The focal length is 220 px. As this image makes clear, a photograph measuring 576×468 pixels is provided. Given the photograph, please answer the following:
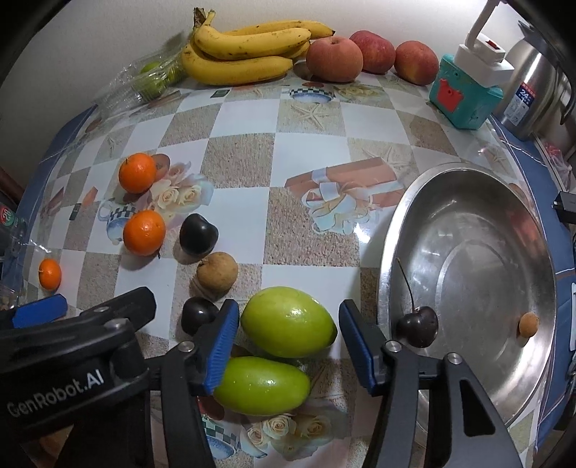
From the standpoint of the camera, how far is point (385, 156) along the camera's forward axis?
0.571 ft

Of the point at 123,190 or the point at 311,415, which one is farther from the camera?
the point at 123,190

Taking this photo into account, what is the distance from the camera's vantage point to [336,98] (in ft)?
0.672

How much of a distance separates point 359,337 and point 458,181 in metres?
0.157

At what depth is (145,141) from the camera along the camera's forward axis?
0.665 feet

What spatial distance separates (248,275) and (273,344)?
56 millimetres

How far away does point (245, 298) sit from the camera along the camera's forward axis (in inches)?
5.60

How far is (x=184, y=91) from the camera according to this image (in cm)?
23.8

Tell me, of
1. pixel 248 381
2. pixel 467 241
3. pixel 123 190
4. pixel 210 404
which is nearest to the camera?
pixel 248 381

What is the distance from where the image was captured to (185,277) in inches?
5.86

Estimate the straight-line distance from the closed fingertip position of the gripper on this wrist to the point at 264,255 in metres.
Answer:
0.041

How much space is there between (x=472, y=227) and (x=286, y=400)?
0.665 feet

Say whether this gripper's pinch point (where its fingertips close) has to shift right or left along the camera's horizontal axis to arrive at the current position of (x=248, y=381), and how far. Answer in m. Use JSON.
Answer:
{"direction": "left", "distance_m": 0.020}

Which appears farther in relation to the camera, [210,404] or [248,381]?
[210,404]

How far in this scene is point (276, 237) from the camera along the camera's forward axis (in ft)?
0.508

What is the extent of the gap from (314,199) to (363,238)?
46 millimetres

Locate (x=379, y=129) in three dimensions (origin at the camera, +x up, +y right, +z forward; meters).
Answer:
(0.119, 0.094, 0.185)

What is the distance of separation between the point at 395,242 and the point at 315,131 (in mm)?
131

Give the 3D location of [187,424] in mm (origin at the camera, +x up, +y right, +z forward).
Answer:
(-48, -27, 41)

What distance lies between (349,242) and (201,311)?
0.354 ft

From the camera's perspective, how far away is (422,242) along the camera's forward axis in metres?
0.145

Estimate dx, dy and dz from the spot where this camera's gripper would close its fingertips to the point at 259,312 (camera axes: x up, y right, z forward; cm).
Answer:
(0.4, -1.5, -2.2)

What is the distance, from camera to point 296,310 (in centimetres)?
10.7

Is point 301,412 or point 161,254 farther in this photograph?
point 161,254

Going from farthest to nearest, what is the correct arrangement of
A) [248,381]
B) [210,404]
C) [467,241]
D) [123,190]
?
1. [123,190]
2. [467,241]
3. [210,404]
4. [248,381]

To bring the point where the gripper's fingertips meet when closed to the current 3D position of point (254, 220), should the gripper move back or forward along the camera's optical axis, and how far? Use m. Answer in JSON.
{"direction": "forward", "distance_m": 0.030}

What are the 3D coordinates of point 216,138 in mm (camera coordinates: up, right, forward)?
(107, -70, 190)
